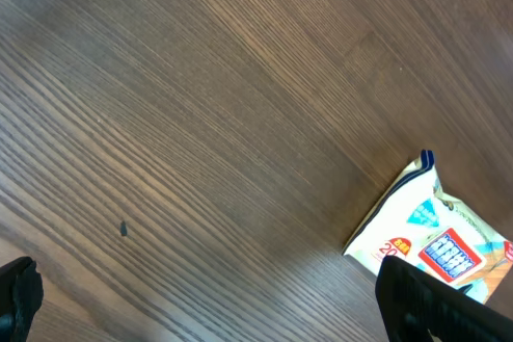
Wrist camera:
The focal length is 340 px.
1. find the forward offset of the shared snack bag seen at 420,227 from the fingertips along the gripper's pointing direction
0.204 metres
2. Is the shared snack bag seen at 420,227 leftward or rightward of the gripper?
right
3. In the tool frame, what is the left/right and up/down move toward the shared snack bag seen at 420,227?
right 0.215 metres and down 0.143 metres
